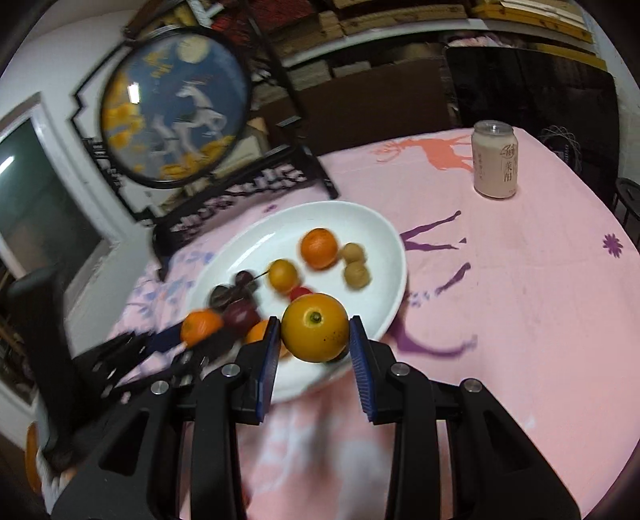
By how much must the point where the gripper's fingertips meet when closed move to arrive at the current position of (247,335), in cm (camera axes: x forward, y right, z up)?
(8.7, -6.7, -3.3)

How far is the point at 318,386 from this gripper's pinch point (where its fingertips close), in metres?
0.055

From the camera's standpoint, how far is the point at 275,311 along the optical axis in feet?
0.850

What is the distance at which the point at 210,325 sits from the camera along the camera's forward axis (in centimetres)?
16.9

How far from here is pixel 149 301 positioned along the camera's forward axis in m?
0.405

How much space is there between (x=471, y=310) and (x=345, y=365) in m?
0.118

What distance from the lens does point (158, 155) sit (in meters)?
0.347

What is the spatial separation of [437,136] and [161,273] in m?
0.628

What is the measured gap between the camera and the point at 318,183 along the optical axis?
0.443m

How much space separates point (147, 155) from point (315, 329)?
445 mm

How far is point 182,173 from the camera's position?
0.381 metres

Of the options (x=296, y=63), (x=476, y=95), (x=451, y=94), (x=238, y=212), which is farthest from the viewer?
(x=296, y=63)

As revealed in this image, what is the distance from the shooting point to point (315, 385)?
0.154 m

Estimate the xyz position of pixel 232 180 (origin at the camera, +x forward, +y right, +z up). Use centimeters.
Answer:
(41.2, -15.4, 14.7)

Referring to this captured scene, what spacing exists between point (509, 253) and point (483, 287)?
5.5 centimetres

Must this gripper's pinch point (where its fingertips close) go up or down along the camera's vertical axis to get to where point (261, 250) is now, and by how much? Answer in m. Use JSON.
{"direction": "up", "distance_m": 0.052}

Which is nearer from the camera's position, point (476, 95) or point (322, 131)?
point (476, 95)

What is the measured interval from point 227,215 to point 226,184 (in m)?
0.098

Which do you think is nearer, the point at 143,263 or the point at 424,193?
the point at 424,193

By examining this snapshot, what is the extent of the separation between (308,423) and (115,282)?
133.0 centimetres

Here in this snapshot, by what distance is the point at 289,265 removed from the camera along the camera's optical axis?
0.831 feet

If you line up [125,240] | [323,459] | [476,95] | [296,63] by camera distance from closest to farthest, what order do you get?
1. [323,459]
2. [476,95]
3. [296,63]
4. [125,240]

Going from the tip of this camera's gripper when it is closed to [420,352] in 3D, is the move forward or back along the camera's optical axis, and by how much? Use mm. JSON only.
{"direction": "forward", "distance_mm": 46}

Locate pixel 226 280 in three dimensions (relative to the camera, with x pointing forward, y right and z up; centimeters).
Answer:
(31.9, -12.4, -2.6)

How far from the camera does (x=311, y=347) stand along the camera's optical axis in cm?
11.1

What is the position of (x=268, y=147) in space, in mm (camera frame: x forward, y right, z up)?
(1094, -238, 552)
